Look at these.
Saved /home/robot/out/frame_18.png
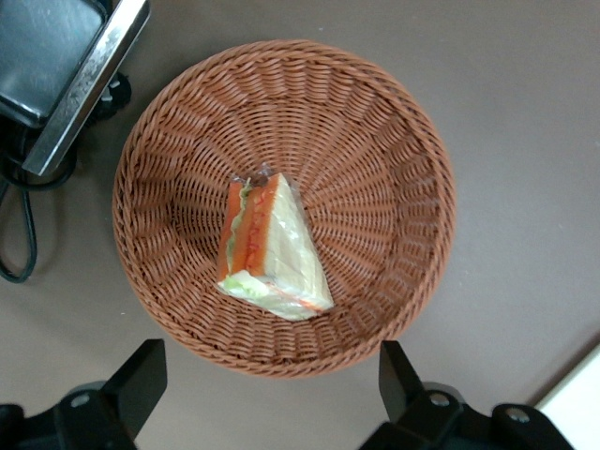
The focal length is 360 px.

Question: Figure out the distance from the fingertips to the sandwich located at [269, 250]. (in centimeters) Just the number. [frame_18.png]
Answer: 9.5

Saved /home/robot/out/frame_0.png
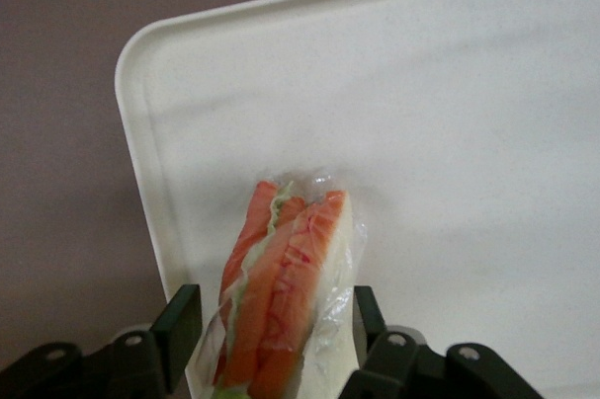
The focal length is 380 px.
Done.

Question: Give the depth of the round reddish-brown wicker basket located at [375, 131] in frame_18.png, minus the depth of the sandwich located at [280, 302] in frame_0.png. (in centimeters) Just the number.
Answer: 18.3

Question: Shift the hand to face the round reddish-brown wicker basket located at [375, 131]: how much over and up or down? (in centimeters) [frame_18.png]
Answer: right by 8.0 and up by 11.2

